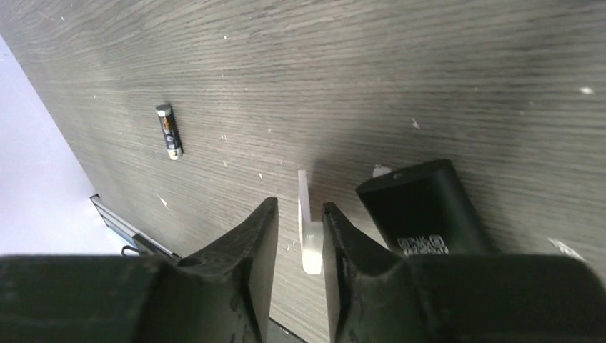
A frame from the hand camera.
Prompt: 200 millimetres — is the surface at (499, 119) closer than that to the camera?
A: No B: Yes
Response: B

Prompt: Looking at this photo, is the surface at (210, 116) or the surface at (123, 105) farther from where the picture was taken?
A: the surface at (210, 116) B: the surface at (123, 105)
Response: B

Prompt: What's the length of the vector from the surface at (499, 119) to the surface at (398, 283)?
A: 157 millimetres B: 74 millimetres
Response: B

